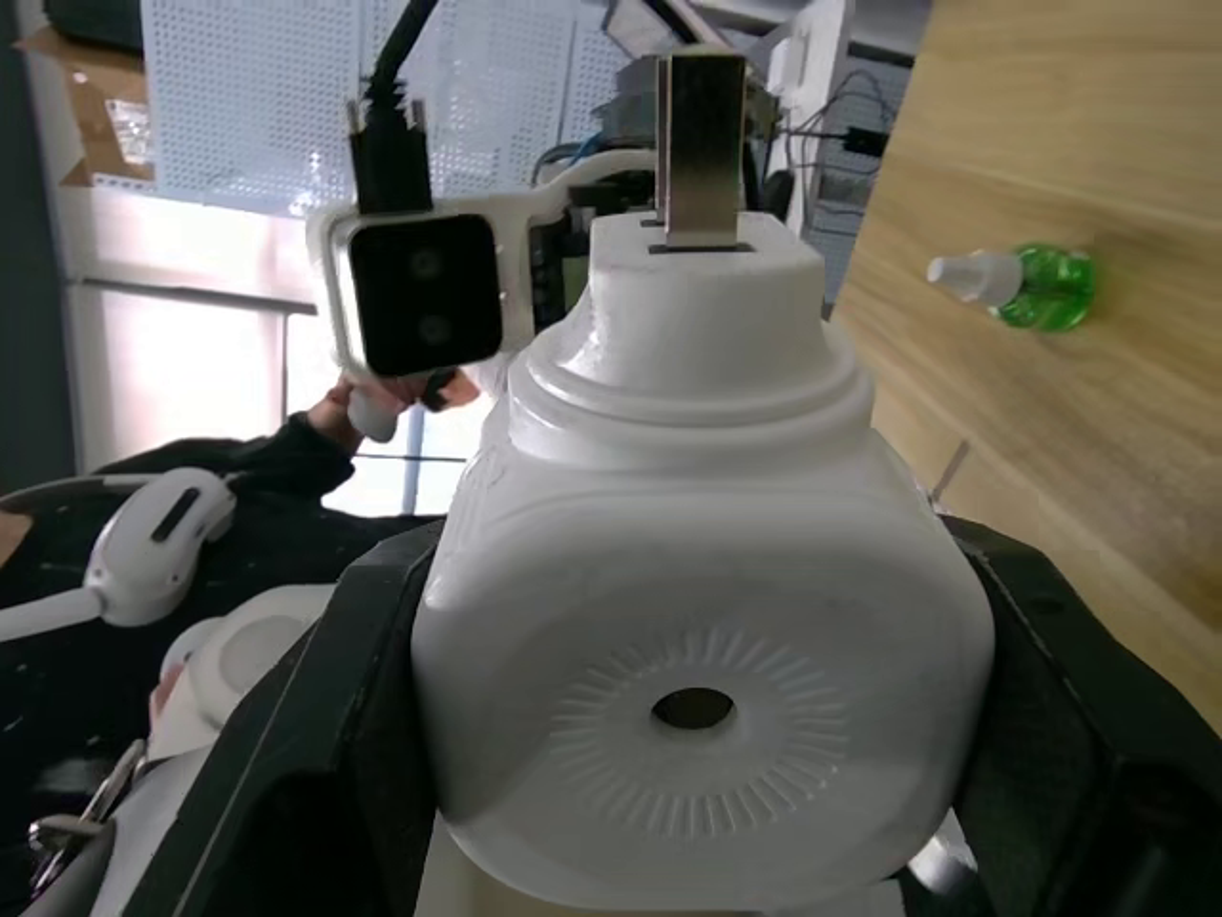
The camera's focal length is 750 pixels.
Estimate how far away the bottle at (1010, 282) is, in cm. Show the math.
Physical span: about 8.9 cm
Opposite edges: (929, 272), (1093, 293)
Span in the image = sqrt((1093 - 929)^2 + (293 - 272)^2) = 165 px
Depth = focal length * physical span / span in the image = 750 * 8.9 / 165 = 40.5 cm
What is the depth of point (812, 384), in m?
0.070
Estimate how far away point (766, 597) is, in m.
0.067
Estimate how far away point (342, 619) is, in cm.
7.2
